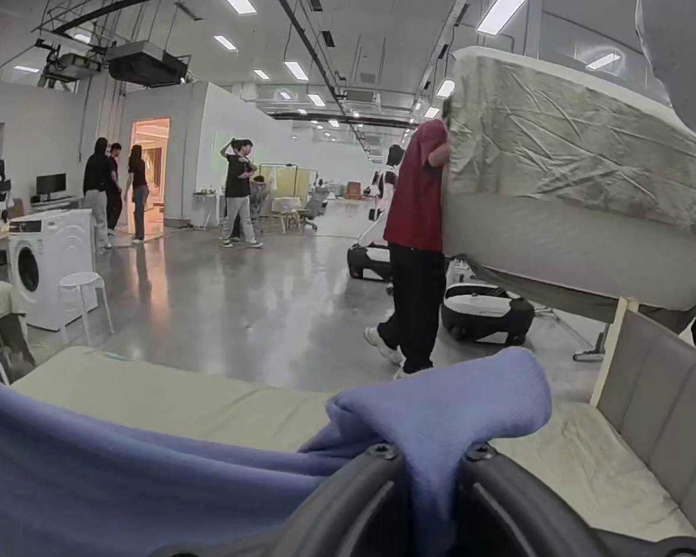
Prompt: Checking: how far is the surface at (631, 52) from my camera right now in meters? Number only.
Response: 4.59

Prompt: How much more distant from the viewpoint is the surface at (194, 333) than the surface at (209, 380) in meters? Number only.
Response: 1.40

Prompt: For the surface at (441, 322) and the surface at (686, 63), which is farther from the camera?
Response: surface at (441, 322)

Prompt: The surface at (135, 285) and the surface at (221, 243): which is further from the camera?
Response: surface at (221, 243)

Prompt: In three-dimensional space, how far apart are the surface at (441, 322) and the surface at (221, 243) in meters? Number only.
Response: 4.42

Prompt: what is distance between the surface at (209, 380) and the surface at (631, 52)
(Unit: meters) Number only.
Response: 9.27

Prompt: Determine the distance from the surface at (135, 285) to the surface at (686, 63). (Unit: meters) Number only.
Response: 4.46

